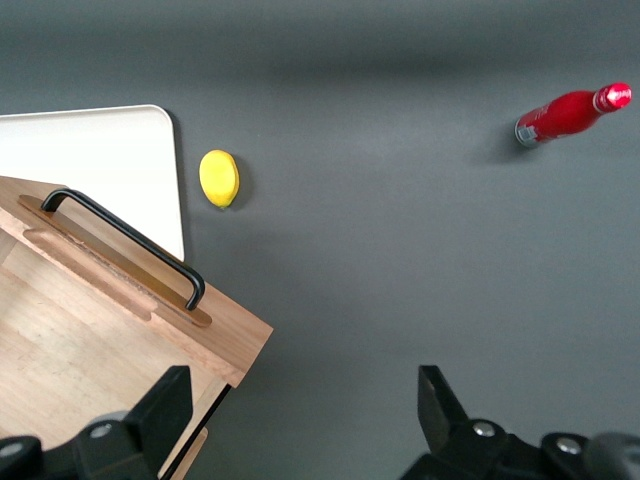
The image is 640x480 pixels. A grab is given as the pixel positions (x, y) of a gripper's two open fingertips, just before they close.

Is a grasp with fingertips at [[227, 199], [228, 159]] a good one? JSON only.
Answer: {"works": false, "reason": "too_narrow"}

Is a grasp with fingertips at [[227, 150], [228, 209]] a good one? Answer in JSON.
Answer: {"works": true}

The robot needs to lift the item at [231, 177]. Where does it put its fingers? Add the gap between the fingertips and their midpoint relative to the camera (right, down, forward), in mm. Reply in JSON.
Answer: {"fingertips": [[205, 198], [242, 158]], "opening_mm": 85, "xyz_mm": [-156, -95, 593]}

